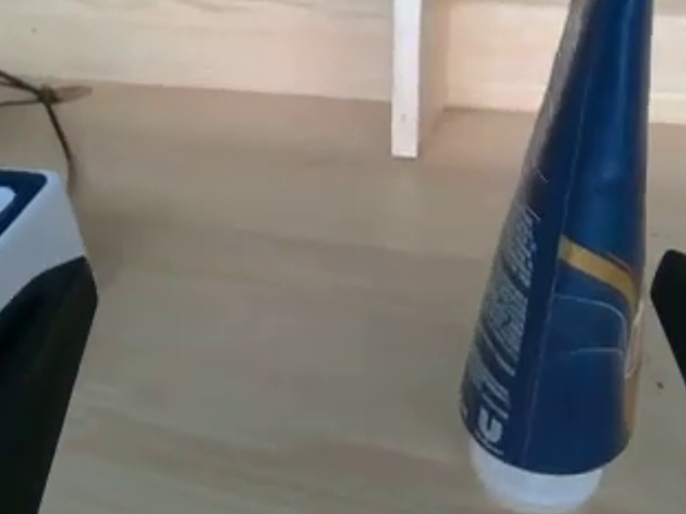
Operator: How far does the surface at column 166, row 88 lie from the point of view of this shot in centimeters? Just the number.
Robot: 64.8
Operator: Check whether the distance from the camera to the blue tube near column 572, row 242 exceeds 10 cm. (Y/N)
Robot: Y.
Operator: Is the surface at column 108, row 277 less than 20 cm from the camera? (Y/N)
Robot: N.
